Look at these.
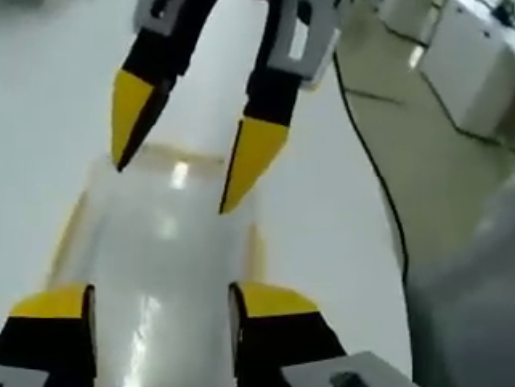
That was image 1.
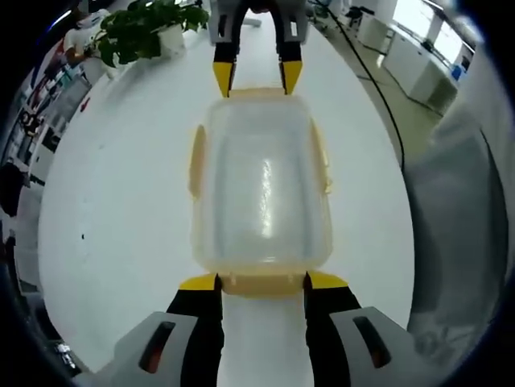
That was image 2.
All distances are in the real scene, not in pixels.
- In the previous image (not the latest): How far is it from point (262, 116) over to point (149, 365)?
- ~17.4 centimetres.
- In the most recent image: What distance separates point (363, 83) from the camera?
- ~143.1 centimetres.
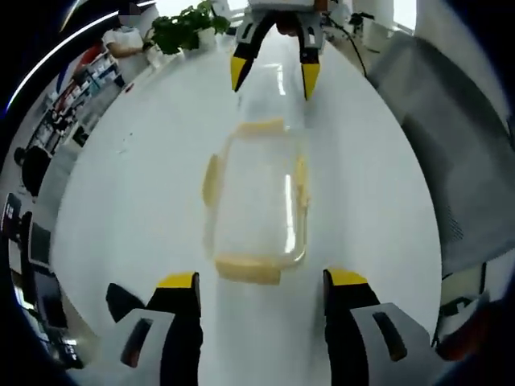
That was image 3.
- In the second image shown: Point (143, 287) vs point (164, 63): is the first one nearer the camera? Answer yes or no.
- Yes.
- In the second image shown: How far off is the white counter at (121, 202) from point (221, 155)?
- ~18.9 centimetres.
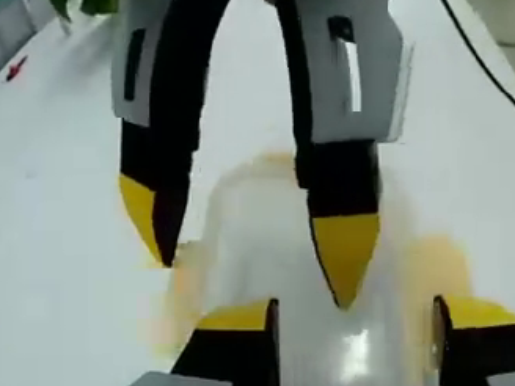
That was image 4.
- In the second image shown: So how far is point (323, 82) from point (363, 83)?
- ~190.8 centimetres.
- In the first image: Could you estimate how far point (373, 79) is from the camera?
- ~237.5 centimetres.
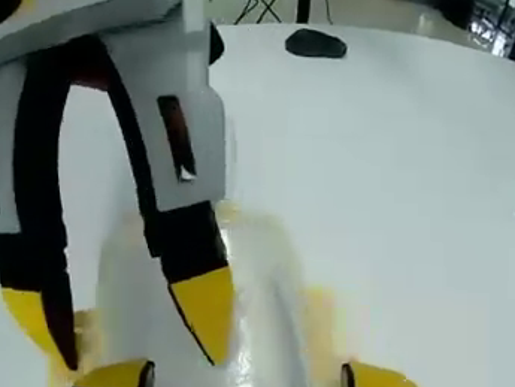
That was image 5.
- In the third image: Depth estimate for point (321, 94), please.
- ~26.2 centimetres.
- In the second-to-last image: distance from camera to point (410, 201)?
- ~23.3 centimetres.
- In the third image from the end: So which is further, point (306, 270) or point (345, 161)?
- Point (345, 161).
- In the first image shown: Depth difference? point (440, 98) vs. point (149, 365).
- ~234.1 centimetres.
